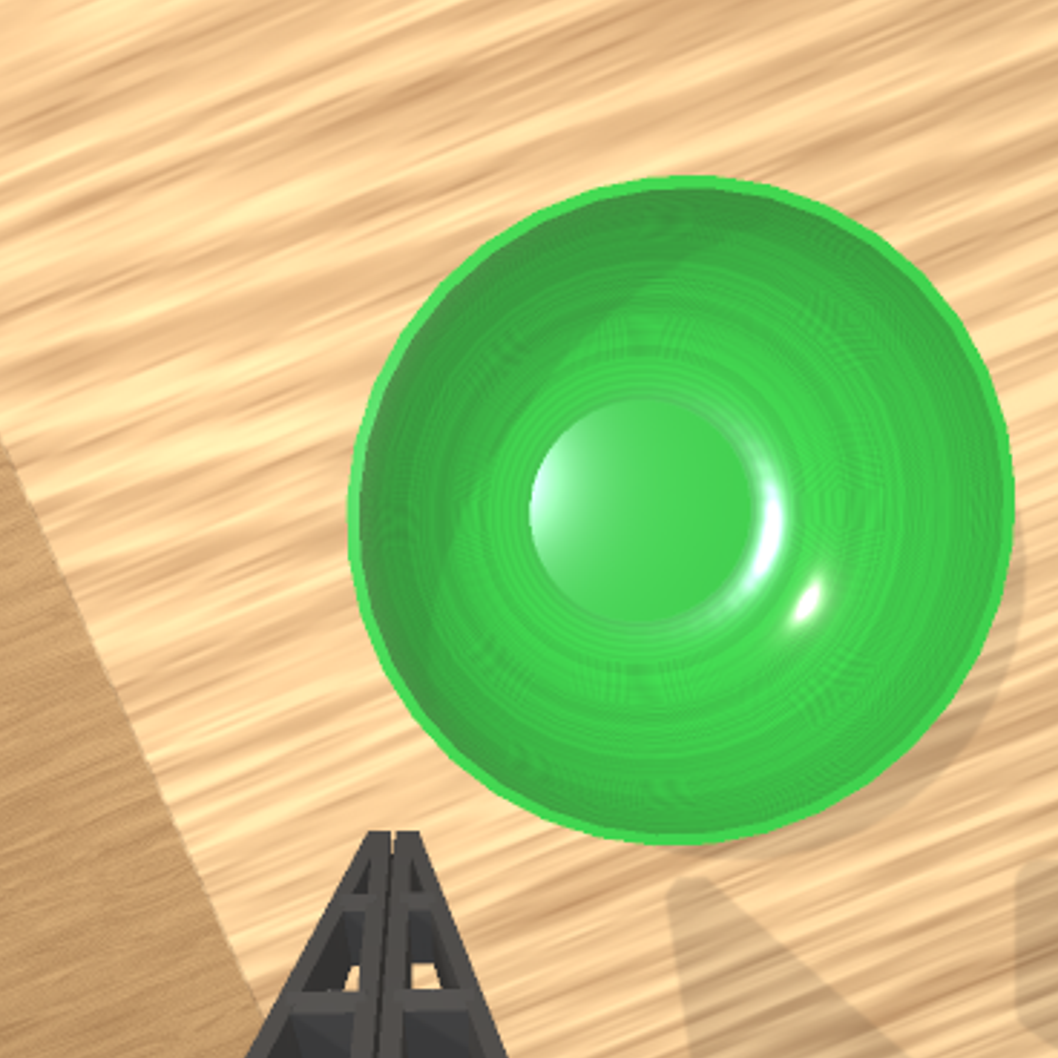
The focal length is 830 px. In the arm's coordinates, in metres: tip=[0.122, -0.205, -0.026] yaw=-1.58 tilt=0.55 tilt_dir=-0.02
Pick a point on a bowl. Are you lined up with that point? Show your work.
Bowl: at (679, 510)
Going straight down, the gripper lands at: (411, 714)
Error right in the picture: about 0.079 m
Error up in the picture: about 0.048 m
Picture right, in the arm's axes = (cos(yaw), sin(yaw)) = (cos(-1.58), sin(-1.58)) = (-0.009, -1.000)
Picture up, in the arm's axes = (-sin(yaw), cos(yaw)) = (1.000, -0.009)
Move = error right * picture right + error up * picture up = 0.079 * (-0.009, -1.000) + 0.048 * (1.000, -0.009) = (0.047, -0.079) m
Target = tip + move = (0.122, -0.205) + (0.047, -0.079) = (0.169, -0.284) m
Length of the move = sqrt(0.047^2 + (-0.079)^2) = 0.092 m
Lined up (within 0.02 m)? 0.092 >= 0.02, so no
